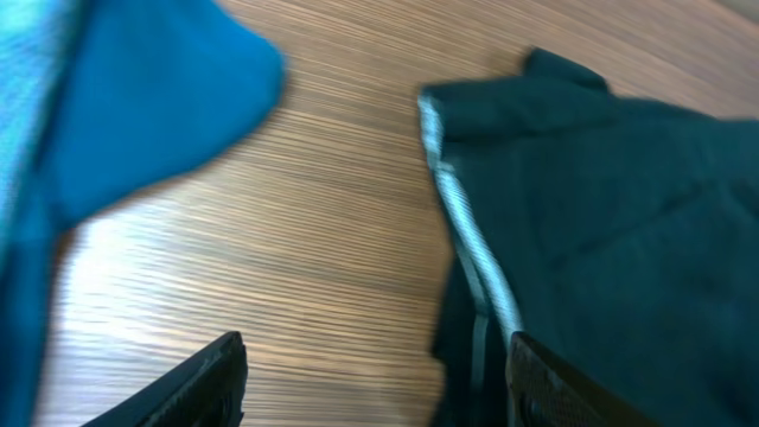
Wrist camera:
side offset the fabric seen at (597, 183) (meters; count right as positive): 0.148
fingertip plane to the fabric seen at (597, 183) (meters): 0.173
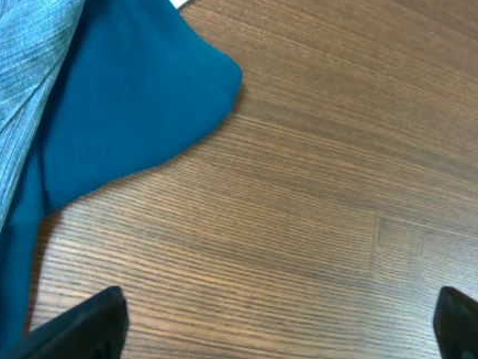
side offset the dark blue garment seen at (143, 96) (meters; positive means right): -0.079
fingertip plane to the fabric seen at (3, 26) (meters): 0.106
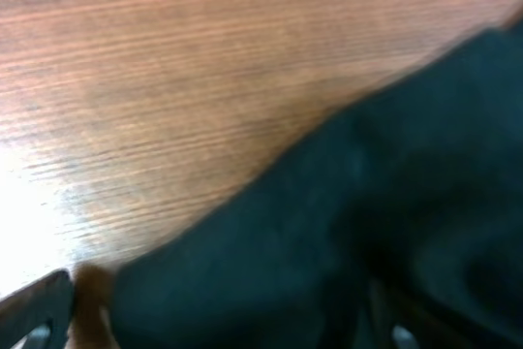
side offset the fabric seen at (391, 202) (meters; use signs: + is right): 0.064
fingertip plane to the fabric seen at (391, 202) (meters): 0.030
